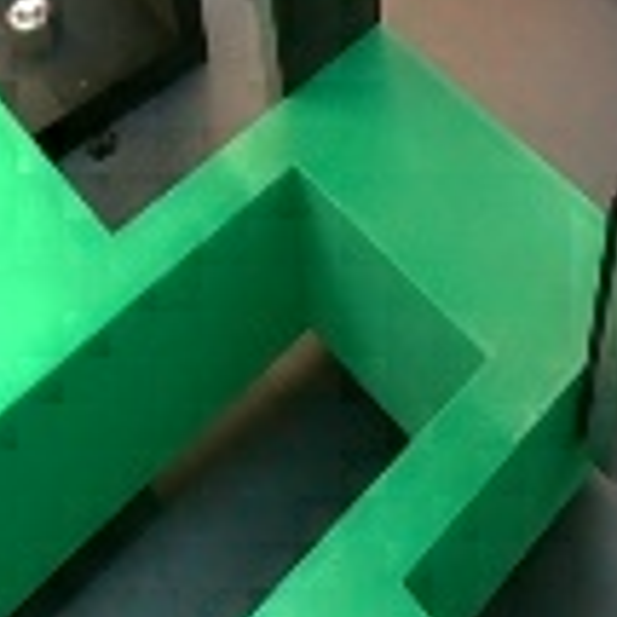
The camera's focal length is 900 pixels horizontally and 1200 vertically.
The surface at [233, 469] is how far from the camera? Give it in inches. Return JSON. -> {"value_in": 6.4}
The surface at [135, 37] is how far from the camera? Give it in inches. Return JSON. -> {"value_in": 8.7}
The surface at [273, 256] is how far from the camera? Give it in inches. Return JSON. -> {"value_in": 6.4}
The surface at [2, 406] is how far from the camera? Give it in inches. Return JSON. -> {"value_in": 5.3}
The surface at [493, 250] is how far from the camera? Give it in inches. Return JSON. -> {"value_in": 5.6}
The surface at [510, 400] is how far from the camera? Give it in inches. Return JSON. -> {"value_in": 5.0}
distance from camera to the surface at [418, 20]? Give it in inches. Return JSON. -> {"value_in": 8.8}
